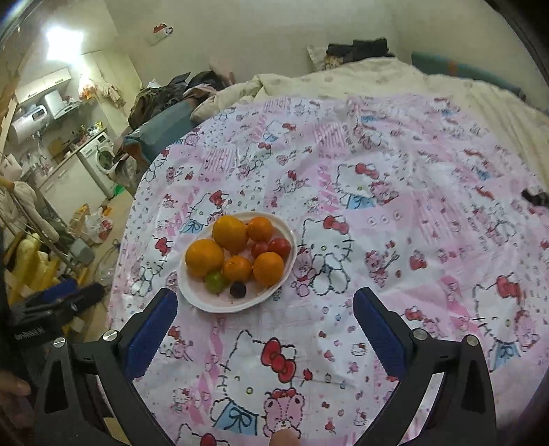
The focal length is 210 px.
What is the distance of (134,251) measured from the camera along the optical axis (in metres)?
0.44

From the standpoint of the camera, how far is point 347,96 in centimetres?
75.5

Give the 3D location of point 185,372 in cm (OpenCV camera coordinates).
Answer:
(-11.7, 20.0, 21.8)

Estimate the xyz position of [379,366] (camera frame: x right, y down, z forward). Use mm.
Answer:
(112, 149, 169)

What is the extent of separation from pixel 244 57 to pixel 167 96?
0.78 meters

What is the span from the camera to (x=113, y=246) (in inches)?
53.75

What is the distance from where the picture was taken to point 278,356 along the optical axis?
0.713ft

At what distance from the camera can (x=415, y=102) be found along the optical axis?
56.7cm

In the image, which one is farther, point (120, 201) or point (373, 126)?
point (120, 201)

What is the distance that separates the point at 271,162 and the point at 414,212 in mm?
336

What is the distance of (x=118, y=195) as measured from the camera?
2104mm

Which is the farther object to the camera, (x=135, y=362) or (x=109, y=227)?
(x=109, y=227)

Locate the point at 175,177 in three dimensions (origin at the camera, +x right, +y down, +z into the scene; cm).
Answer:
(-27.8, -13.1, 55.0)

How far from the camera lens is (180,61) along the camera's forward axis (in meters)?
1.14

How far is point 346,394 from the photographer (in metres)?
0.15

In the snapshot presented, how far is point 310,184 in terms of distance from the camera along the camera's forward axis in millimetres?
418

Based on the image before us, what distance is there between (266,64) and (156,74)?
84.6 cm

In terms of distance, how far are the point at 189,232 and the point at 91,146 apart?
270.0 centimetres

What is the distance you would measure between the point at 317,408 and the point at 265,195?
1.186 ft

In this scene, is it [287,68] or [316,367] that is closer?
[316,367]

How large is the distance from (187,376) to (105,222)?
198.6 cm

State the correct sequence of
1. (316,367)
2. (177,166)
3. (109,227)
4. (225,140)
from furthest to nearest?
(109,227) > (225,140) > (177,166) > (316,367)

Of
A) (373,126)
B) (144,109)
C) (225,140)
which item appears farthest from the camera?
(144,109)
